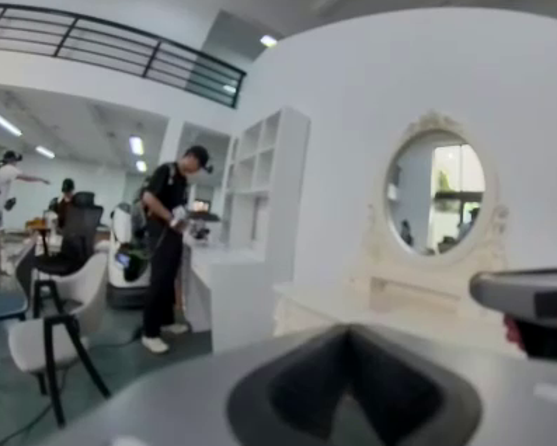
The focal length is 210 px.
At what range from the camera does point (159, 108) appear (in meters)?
2.764

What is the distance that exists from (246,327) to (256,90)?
289.7 centimetres

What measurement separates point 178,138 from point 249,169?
1.701 meters

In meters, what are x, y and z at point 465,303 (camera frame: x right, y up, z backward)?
(0.577, -0.272, -0.479)

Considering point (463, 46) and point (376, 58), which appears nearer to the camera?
point (463, 46)

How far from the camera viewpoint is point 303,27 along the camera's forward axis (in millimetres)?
3336

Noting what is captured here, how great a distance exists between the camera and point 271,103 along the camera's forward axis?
2.269 metres

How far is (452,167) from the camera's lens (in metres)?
0.649

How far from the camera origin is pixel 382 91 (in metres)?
0.985

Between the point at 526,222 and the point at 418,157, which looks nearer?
the point at 526,222

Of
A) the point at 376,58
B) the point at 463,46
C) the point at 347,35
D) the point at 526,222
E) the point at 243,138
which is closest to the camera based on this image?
the point at 526,222

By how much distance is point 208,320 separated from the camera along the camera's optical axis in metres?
1.834

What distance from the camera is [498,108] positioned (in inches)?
18.52

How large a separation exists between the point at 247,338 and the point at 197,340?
54.9cm

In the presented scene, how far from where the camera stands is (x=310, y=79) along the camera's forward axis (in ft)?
5.428

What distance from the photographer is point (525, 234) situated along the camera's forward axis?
394 mm

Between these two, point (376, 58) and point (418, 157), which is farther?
point (376, 58)

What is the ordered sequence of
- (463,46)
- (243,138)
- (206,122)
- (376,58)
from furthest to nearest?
(206,122) → (243,138) → (376,58) → (463,46)

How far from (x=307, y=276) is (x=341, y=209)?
0.523 metres

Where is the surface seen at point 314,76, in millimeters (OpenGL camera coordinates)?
(247, 1272, -1607)

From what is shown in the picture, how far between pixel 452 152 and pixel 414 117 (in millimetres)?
280

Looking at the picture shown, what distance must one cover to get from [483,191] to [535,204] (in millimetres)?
199

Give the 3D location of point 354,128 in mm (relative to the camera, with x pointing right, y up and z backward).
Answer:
(431, 581, -1153)
